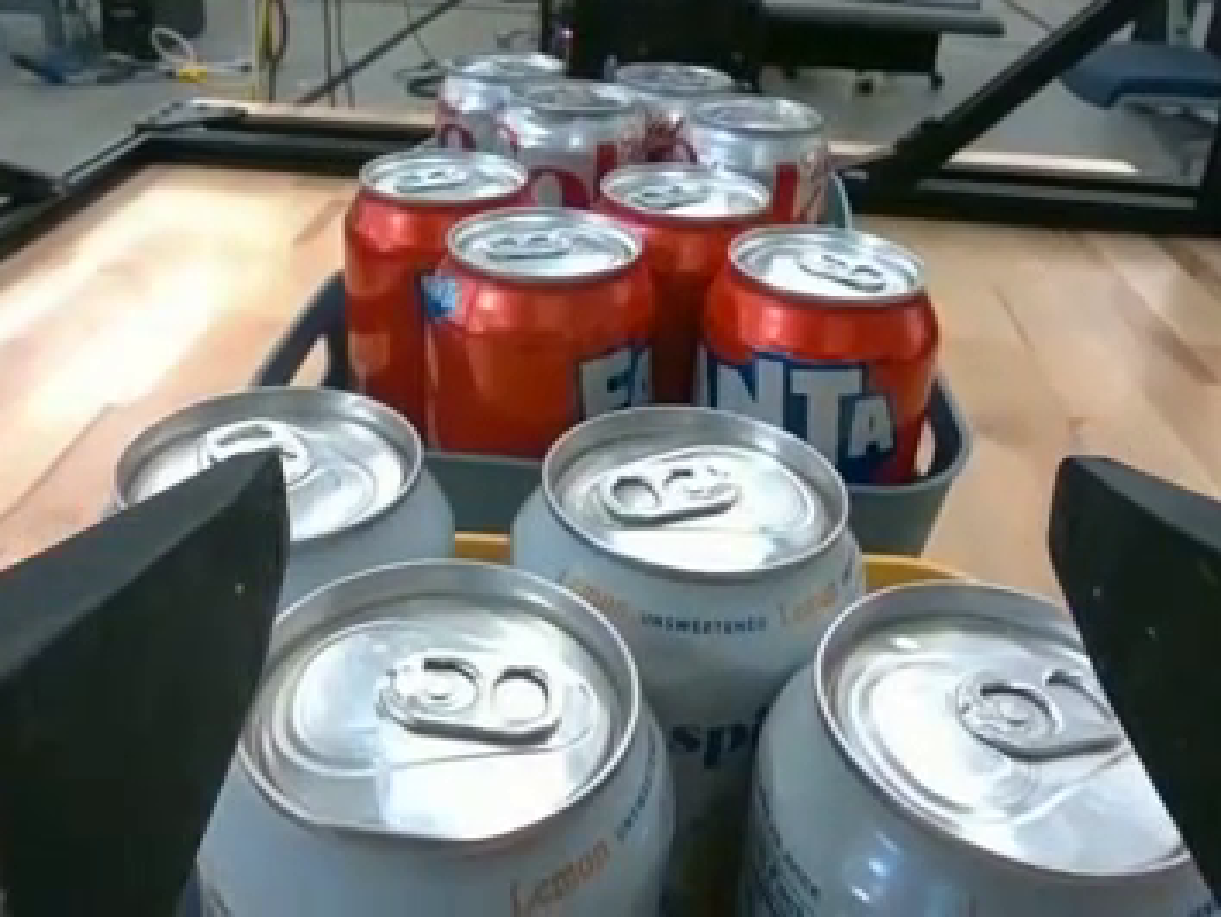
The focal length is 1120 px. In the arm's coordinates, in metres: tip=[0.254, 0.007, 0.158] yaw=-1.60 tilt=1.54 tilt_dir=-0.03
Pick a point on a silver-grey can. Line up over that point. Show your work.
Silver-grey can: pixel (953, 798)
Where the gripper would land: below the image
Gap right in the image ≈ 0.043 m
Gap up in the image ≈ 0.017 m
Image right, in the arm's axes = (cos(yaw), sin(yaw)) = (cos(-1.60), sin(-1.60)) = (-0.029, -1.000)
Image up, in the arm's axes = (-sin(yaw), cos(yaw)) = (1.000, -0.029)
Move = gap right · image right + gap up · image up = 0.043 · (-0.029, -1.000) + 0.017 · (1.000, -0.029) = (0.016, -0.043) m
New position = tip + move = (0.254, 0.007) + (0.016, -0.043) = (0.270, -0.036) m
Length of the move = √(0.016² + (-0.043)²) = 0.046 m
Lined up before moving (within 0.02 m)? 0.046 ≥ 0.02, so no
